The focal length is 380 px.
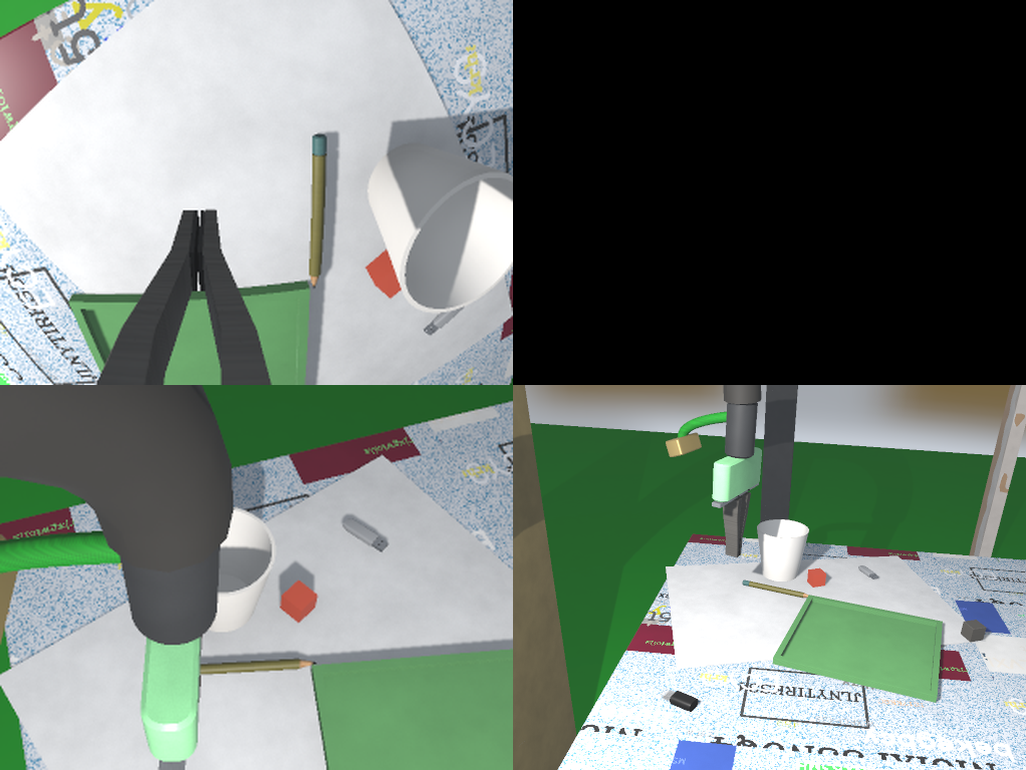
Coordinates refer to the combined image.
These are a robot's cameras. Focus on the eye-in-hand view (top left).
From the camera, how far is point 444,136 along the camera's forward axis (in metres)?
0.25

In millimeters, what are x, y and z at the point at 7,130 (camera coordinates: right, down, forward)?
(-170, -38, 217)

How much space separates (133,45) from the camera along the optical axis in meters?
0.20

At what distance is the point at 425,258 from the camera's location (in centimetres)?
23.6

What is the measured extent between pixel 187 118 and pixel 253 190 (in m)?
0.06

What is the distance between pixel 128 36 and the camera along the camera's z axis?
0.653 ft

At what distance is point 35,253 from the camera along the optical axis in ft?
0.85

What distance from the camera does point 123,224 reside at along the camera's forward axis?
25.3 centimetres

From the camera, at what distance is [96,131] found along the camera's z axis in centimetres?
22.2

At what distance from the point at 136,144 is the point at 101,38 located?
71 millimetres

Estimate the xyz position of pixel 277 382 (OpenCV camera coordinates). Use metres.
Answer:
(0.023, 0.187, 0.340)

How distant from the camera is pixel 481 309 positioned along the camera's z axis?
1.102 feet

